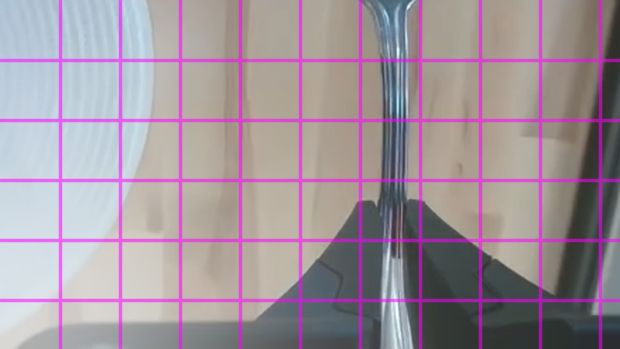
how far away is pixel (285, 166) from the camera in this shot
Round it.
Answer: 11in.
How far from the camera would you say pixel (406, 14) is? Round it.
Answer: 4in.
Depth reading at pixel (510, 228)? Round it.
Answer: 12in.
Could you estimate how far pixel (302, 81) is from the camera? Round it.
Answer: 10in.
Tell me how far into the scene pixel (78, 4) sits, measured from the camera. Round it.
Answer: 10in.
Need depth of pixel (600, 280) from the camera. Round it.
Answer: 12in.
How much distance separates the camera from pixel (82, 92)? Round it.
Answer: 10in.
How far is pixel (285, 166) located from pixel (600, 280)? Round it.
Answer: 9in.
